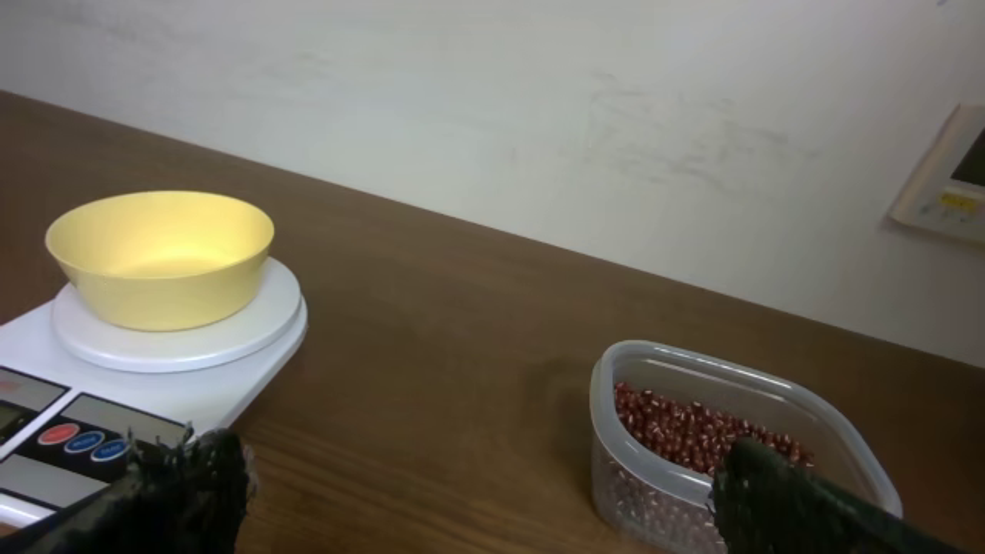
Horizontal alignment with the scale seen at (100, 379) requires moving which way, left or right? Left.
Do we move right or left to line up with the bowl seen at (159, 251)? Left.
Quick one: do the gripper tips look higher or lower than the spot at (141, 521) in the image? Higher.
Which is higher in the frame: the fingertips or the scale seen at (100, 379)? The scale seen at (100, 379).
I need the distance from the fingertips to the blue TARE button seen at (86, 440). 255 millimetres.
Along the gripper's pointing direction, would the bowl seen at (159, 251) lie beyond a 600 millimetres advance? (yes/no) No.
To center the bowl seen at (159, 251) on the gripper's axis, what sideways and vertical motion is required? Left by 235 millimetres, down by 58 millimetres.
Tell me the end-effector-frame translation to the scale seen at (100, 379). Left by 216 millimetres, down by 95 millimetres, forward by 152 millimetres.
